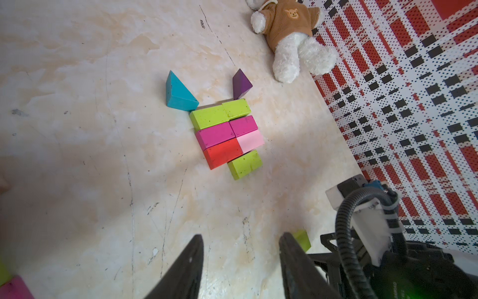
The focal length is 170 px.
The magenta block seen at (x=211, y=136) lies roughly 18.5 centimetres from the fingertips.
Distance from the claw tips to the red wooden block seen at (x=224, y=152) is estimated at 17.9 centimetres.
